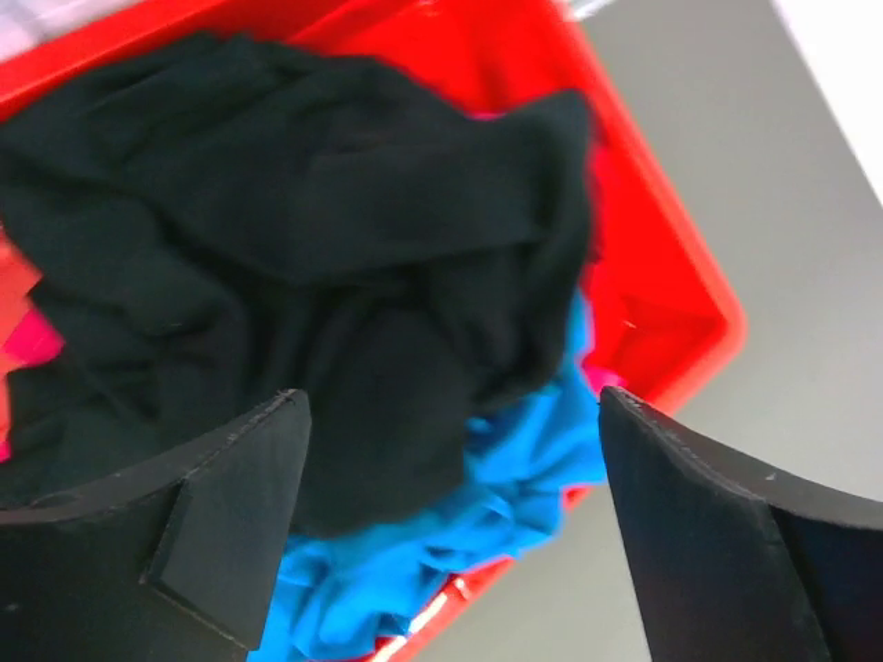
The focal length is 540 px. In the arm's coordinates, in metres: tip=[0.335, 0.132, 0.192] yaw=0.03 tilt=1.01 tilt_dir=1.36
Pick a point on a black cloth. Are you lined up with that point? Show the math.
Black cloth: at (250, 219)
Going straight down, the gripper lands at: (422, 398)
Gap right in the picture ≈ -0.055 m
Gap up in the picture ≈ 0.062 m
Picture right, in the arm's axes = (cos(yaw), sin(yaw)) = (cos(0.03), sin(0.03)) = (1.000, 0.030)
Picture up, in the arm's axes = (-sin(yaw), cos(yaw)) = (-0.030, 1.000)
Move = gap right · picture right + gap up · picture up = -0.055 · (1.000, 0.030) + 0.062 · (-0.030, 1.000) = (-0.057, 0.060) m
Goal = tip + move = (0.335, 0.132) + (-0.057, 0.060) = (0.278, 0.192) m
Length of the move = √((-0.057)² + 0.060²) = 0.083 m
Lined up (within 0.02 m)? 0.083 ≥ 0.02, so no
